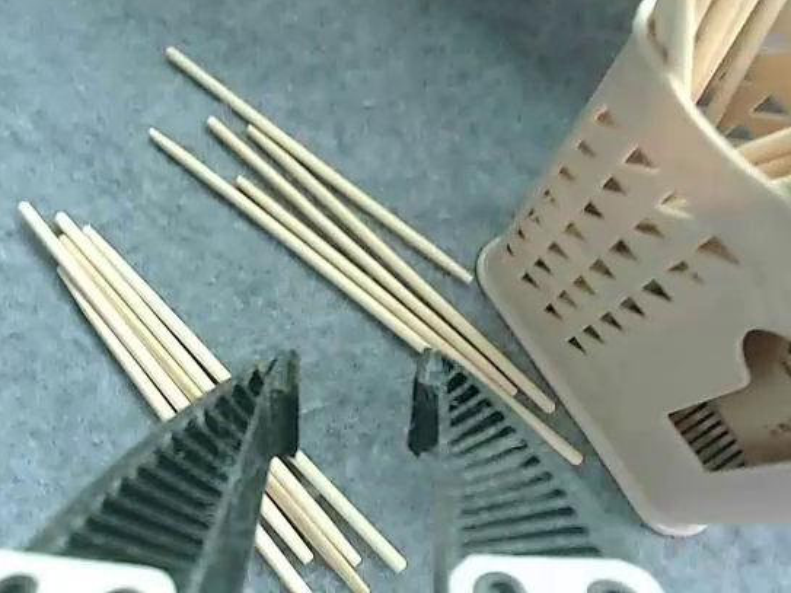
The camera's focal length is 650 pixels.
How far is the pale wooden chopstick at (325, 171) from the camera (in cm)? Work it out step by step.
Physical size ≈ 19.3 cm
Endpoints: (166, 50), (470, 281)
Size in the image = sqrt((470 - 166)^2 + (281 - 50)^2) = 382 px
Depth = focal length * physical size / size in the image = 650 * 19.3 / 382 = 32.8 cm
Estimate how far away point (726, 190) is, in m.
0.159
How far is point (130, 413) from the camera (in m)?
0.263
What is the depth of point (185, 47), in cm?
34.8
